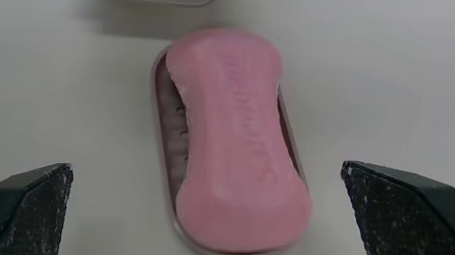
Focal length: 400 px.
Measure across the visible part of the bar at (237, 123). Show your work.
Real size ≈ 9.3 cm
Edges: (231, 31), (247, 253)
Size in pixels = √((247 - 231)² + (253 - 31)²) = 223 px
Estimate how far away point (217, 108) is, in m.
0.153
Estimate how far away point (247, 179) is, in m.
0.141
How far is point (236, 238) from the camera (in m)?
0.142
